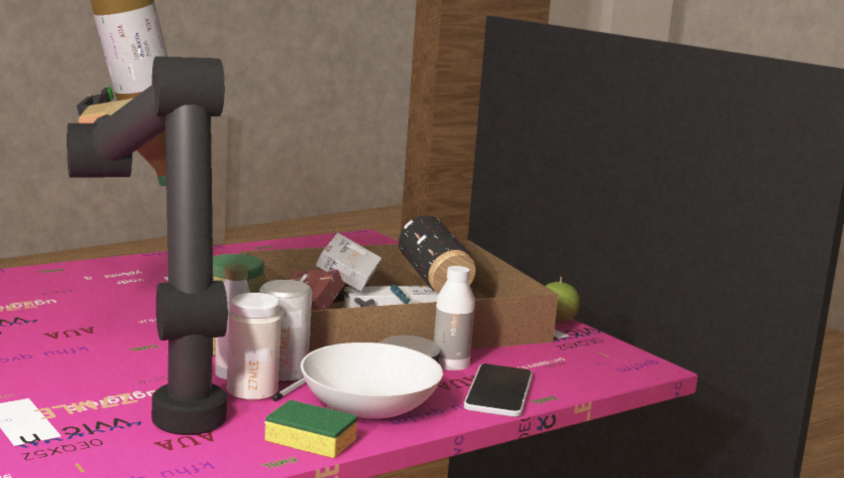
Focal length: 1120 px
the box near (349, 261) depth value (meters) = 1.68
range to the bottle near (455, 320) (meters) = 1.51
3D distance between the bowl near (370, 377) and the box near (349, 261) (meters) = 0.27
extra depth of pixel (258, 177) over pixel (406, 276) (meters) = 3.14
